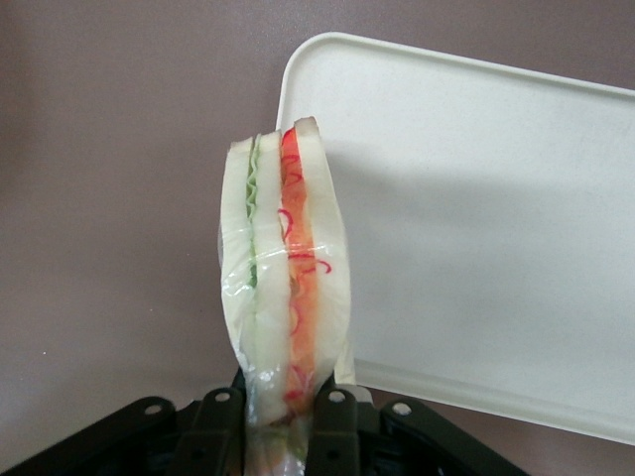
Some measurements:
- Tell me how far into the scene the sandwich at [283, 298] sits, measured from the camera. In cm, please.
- The camera is 13.0 cm from the sandwich at [283, 298].
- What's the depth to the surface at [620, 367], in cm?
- Roughly 31.7 cm from the viewpoint.
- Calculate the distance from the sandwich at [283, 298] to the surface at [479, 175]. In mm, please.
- My estimate is 205 mm.
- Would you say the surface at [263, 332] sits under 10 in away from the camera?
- yes
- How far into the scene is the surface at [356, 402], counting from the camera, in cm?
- 11.5 cm from the camera.
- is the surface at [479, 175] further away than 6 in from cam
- yes
